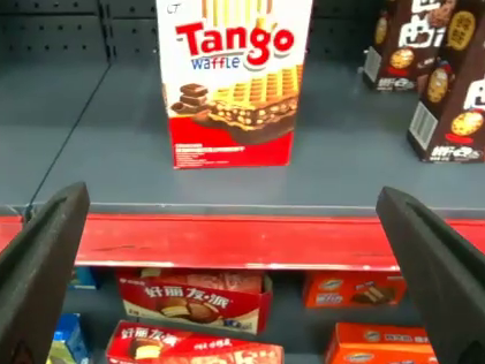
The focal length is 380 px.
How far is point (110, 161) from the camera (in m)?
0.345
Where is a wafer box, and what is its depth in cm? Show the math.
Position in the image: (235, 75)
Edges: (163, 84), (300, 84)
Apparent size = 300 − 163 = 137 px
True size ≈ 10.9 cm
Depth = focal length × true size / apparent size = 380 × 10.9 / 137 = 30.2 cm
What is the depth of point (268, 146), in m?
0.332
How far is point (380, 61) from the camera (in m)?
0.418
